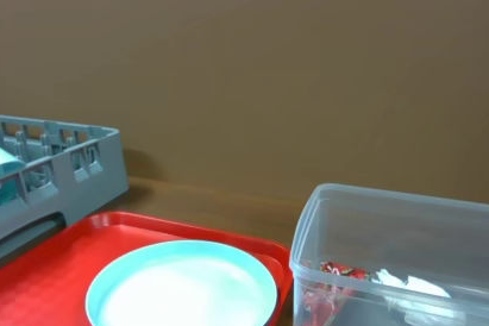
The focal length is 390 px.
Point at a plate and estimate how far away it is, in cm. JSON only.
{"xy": [181, 298], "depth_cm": 39.6}
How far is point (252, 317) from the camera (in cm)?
36.8
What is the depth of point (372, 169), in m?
0.577
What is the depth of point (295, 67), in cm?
55.3
